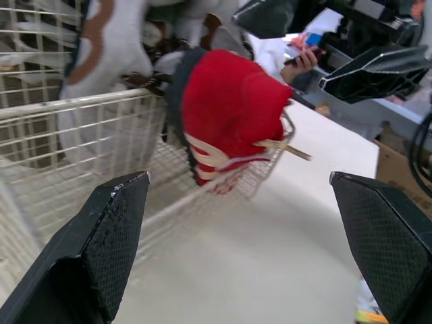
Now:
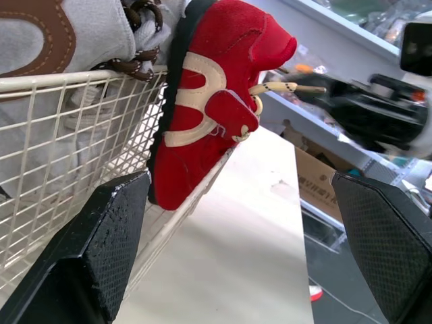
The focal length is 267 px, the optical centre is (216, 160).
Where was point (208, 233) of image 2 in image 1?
[266, 214]
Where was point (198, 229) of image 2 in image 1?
[258, 209]
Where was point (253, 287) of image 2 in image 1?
[300, 265]
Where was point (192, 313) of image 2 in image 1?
[240, 270]
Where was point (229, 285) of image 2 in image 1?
[277, 258]
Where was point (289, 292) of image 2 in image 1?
[337, 278]
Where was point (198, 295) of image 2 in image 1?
[248, 259]
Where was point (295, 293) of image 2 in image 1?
[344, 281]
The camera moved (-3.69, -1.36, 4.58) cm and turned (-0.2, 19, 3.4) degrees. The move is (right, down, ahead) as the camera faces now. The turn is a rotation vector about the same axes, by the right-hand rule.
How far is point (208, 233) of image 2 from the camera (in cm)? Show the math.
Same point in image 1: (266, 214)
Lens distortion: small
Without the rotation = (266, 214) rotated by (0.2, -19, -3.4) degrees = (180, 212)
Shift in x = 180 − 208 = -28 px
Pixels from centre = 180 − 216 = -36 px
Depth = (focal length × move right − pixels from centre × move ahead) / shift = (267 × (-3.69) − (-36) × 4.58) / (-28) = (-985.23 − (-164.88)) / (-28) = -820.35 / (-28) = 29.3 cm
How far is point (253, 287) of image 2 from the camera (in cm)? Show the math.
Same point in image 1: (300, 265)
Lens distortion: small
Without the rotation = (300, 265) rotated by (0.2, -19, -3.4) degrees = (215, 256)
Shift in x = 215 − 253 = -38 px
Pixels from centre = 215 − 216 = -1 px
Depth = (focal length × move right − pixels from centre × move ahead) / shift = (267 × (-3.69) − (-1) × 4.58) / (-38) = (-985.23 − (-4.58)) / (-38) = -980.65 / (-38) = 25.8 cm
